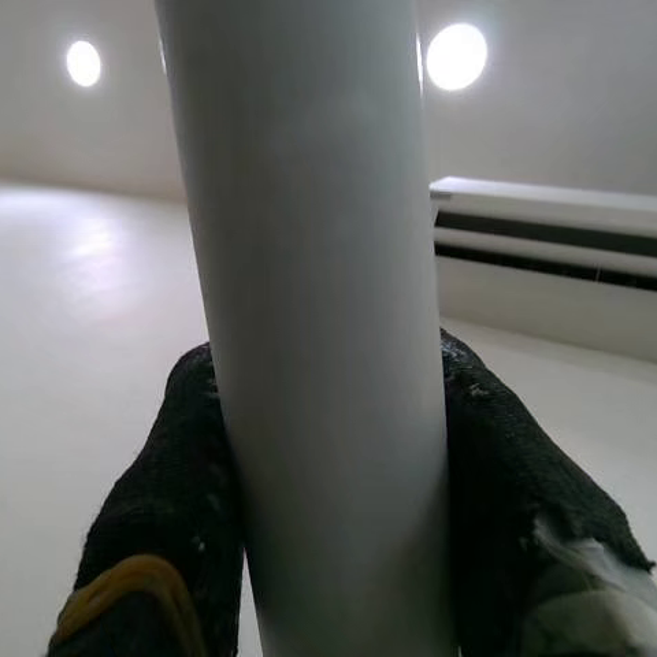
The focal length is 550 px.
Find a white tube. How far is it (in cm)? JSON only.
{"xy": [297, 96], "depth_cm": 5.6}
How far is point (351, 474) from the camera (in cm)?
6.3
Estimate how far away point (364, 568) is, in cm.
6.4
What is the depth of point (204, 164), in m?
0.06
